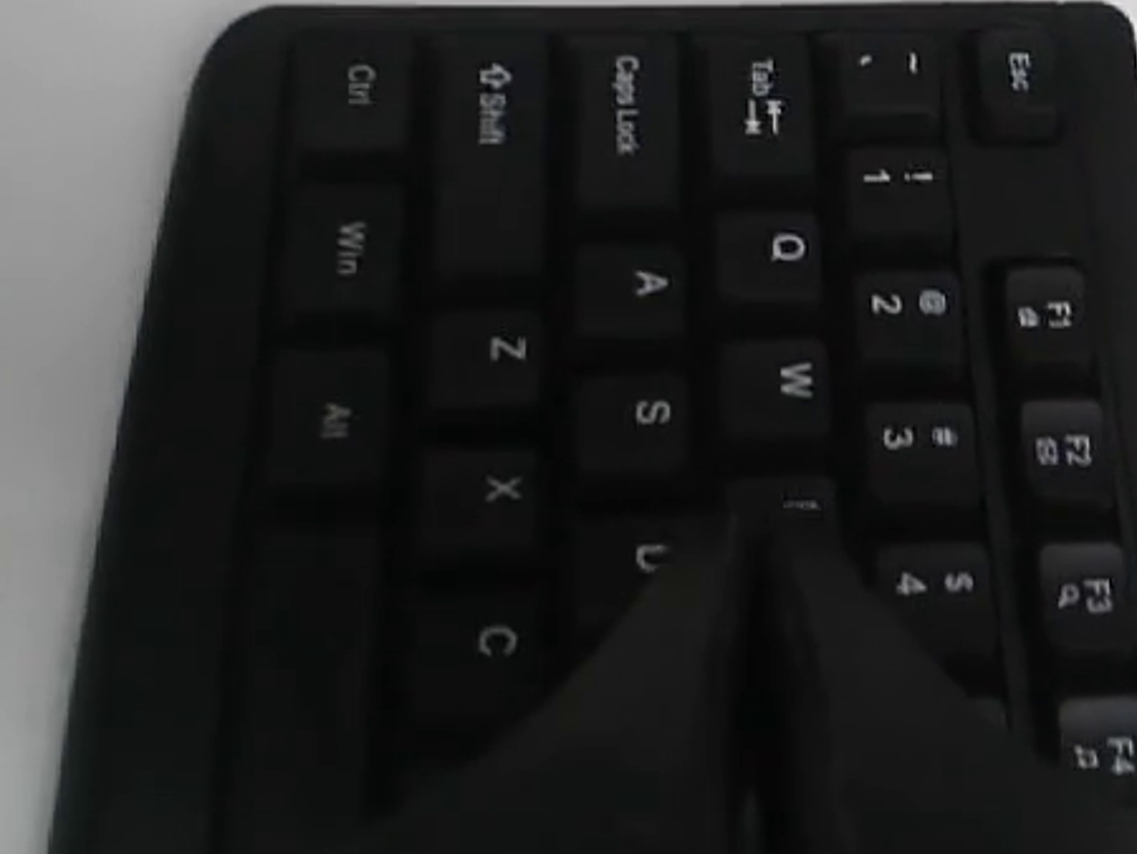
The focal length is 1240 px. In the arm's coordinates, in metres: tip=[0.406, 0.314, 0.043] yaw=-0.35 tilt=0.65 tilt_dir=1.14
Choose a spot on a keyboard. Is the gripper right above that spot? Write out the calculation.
Keyboard: pixel (529, 289)
Where the gripper would land: (716, 673)
Error right in the image ≈ -0.028 m
Error up in the image ≈ 0.050 m
Image right, in the arm's axes = (cos(yaw), sin(yaw)) = (cos(-0.35), sin(-0.35)) = (0.939, -0.343)
Image up, in the arm's axes = (-sin(yaw), cos(yaw)) = (0.343, 0.939)
Move = error right × image right + error up × image up = -0.028 × (0.939, -0.343) + 0.050 × (0.343, 0.939) = (-0.009, 0.057) m
Target = tip + move = (0.406, 0.314) + (-0.009, 0.057) = (0.397, 0.371) m
Length of the move = √((-0.009)² + 0.057²) = 0.058 m
Lined up (within 0.02 m)? 0.058 ≥ 0.02, so no
